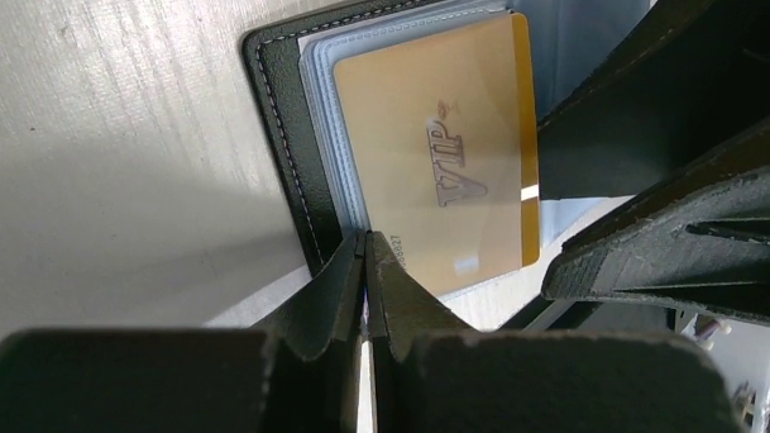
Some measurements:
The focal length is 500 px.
For the fingers to line up with the tan credit card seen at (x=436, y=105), the hand should shift 2.1 centimetres to the right.
Seen from the camera, the tan credit card lies at a depth of 13.7 centimetres.
The z-distance from the camera to the card holder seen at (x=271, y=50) is 11.7 centimetres.
The lateral move that lines the hand up with the card holder is 2.1 centimetres to the left.
